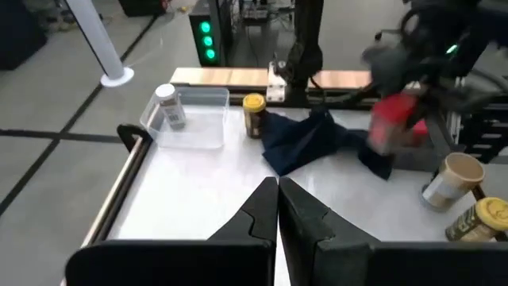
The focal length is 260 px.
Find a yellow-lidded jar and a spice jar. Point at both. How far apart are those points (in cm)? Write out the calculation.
Yellow-lidded jar: at (255, 102), depth ≈ 57.5 cm
Spice jar: at (461, 175), depth ≈ 42.0 cm
Offset across the image ≈ 37.0 cm
Depth offset = 57.5 - 42.0 = 15.5 cm
Distance = √(offset across the image² + depth offset²) = √(37.0² + 15.5²) = 40.1 cm
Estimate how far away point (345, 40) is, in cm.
246.6
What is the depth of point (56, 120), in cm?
200.1
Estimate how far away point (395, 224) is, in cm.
48.3
